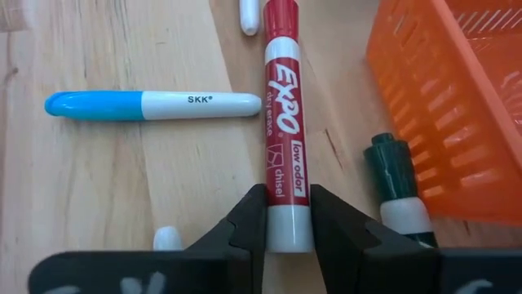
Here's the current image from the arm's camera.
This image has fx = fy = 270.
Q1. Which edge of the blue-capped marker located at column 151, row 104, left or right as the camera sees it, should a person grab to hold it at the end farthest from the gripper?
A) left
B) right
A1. A)

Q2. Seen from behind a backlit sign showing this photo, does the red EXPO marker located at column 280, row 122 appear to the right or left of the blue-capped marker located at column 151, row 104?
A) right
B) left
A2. B)

